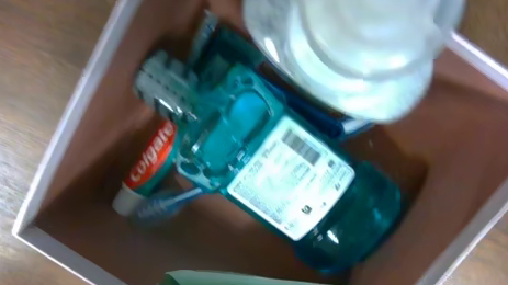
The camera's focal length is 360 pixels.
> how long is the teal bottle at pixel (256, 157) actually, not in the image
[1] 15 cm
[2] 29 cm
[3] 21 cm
[1]
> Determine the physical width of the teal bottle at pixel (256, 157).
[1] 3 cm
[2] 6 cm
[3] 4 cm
[2]
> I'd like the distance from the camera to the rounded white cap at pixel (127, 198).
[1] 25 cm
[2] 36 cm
[1]
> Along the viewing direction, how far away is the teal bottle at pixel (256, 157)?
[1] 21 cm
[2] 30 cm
[1]
